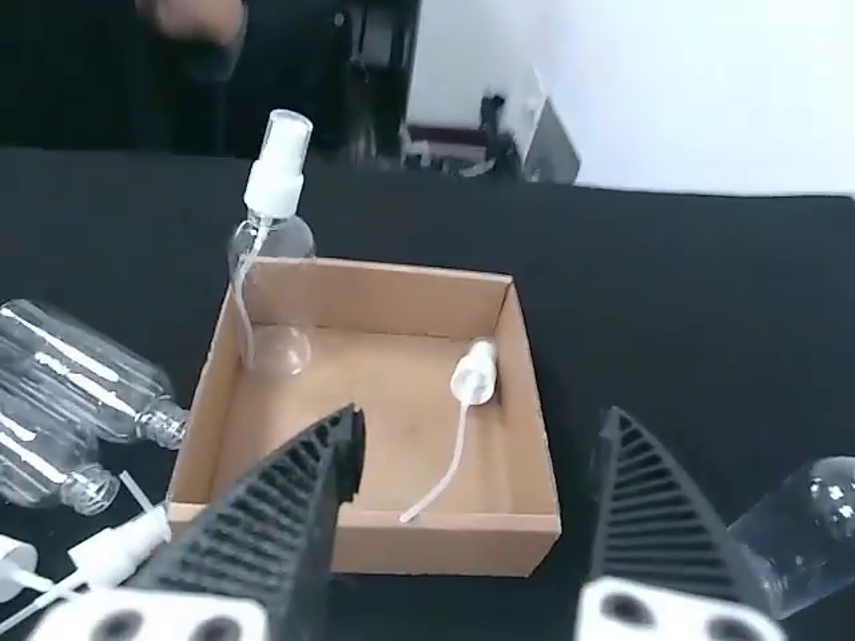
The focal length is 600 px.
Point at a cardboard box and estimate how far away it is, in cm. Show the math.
Location: (441, 542)
Opposite edges: (193, 406), (544, 429)
Size in the image = √((544 - 193)² + (429 - 406)²) = 352 px
Actual size ≈ 15.3 cm
Distance from the camera = focal length × actual size / size in the image = 600 × 15.3 / 352 = 26.1 cm
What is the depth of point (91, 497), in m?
0.265
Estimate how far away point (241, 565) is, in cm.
8.4
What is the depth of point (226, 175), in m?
0.422
